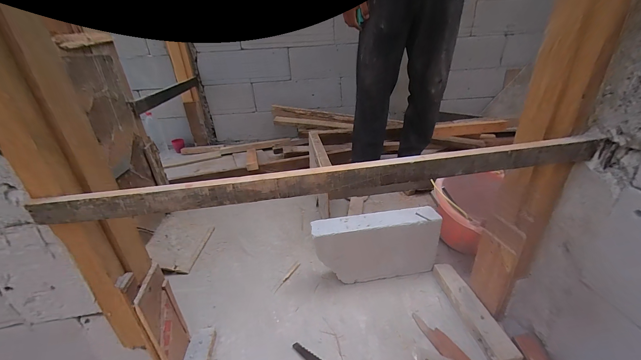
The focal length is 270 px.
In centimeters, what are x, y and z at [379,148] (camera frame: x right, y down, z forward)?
(27.7, -15.0, 127.6)

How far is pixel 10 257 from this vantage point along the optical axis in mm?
422

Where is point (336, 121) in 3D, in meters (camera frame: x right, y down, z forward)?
(0.108, -0.401, 1.845)

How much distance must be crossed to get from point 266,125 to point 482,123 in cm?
143.2

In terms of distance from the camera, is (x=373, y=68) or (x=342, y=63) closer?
(x=373, y=68)

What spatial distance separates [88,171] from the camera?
0.41 meters

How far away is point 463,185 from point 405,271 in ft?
1.18

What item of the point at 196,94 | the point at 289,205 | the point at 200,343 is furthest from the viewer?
the point at 196,94

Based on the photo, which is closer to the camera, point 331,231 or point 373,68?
point 331,231

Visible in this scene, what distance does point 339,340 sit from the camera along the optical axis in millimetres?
669

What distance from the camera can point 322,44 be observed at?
5.994 ft

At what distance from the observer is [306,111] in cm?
189.0

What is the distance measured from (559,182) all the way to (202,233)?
110.0 centimetres

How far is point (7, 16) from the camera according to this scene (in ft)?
1.03

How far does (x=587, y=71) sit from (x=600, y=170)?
171 millimetres

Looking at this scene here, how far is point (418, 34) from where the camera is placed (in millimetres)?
1083

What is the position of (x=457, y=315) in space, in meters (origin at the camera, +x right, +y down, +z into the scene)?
(0.361, 0.358, 0.713)

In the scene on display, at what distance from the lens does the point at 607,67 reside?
0.44m

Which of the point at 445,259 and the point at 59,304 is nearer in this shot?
the point at 59,304

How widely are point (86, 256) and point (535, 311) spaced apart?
2.905 ft

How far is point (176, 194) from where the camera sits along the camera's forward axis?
377 millimetres

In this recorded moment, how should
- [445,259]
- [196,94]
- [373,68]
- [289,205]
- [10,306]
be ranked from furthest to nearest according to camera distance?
1. [196,94]
2. [289,205]
3. [373,68]
4. [445,259]
5. [10,306]

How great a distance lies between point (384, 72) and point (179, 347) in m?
1.13
